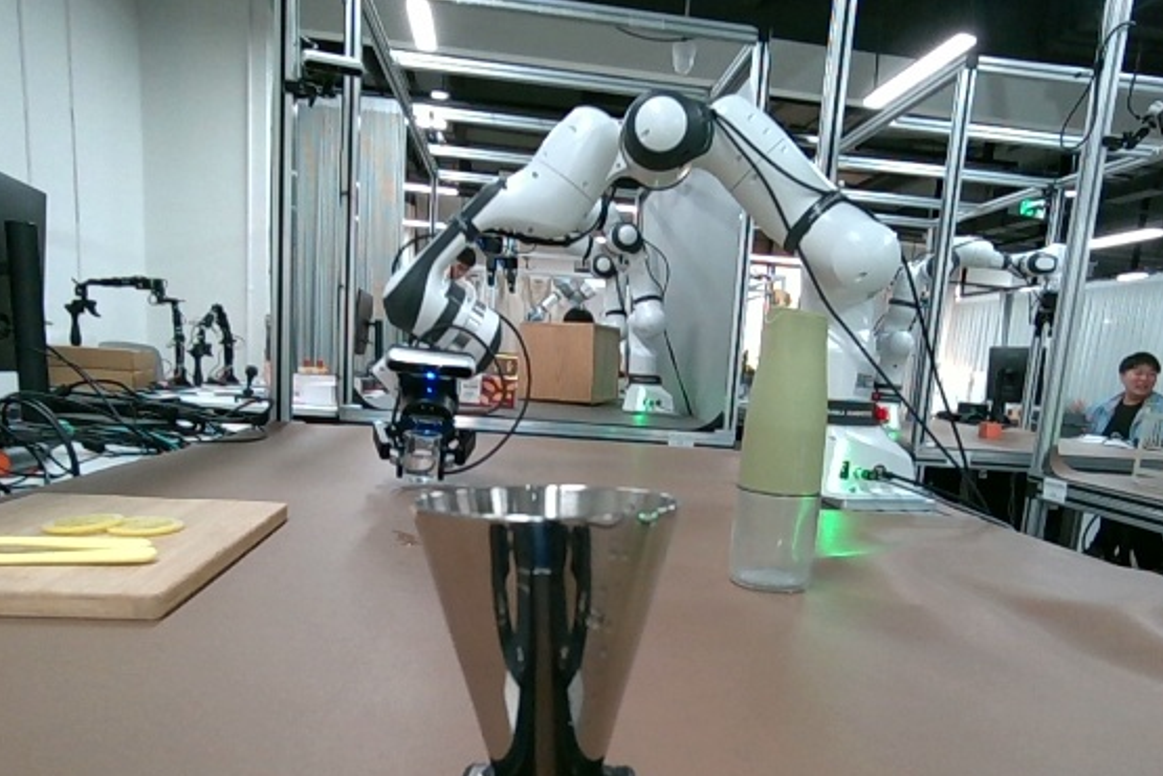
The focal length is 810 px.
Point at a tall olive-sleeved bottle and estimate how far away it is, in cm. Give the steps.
Position in the image: (778, 447)
Edge pixels: (767, 589), (797, 309)
Size in pixels = √((797 − 767)² + (589 − 309)²) = 282 px
Real size ≈ 23.3 cm
Distance = focal length × real size / size in pixels = 810 × 23.3 / 282 = 66.9 cm
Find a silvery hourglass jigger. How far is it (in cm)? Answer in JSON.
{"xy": [541, 594], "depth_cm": 12.3}
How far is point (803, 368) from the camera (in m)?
0.666
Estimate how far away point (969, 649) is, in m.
0.566
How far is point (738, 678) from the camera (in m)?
0.485
